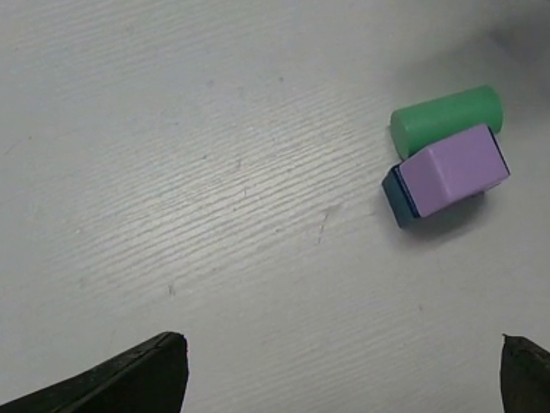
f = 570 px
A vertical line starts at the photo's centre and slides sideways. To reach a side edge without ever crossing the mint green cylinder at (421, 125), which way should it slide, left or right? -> left
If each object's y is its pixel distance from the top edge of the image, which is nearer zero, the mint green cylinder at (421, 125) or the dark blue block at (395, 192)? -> the mint green cylinder
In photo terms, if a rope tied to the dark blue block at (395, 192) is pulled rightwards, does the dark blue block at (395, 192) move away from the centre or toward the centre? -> away from the centre
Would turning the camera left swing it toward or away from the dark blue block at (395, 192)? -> away from
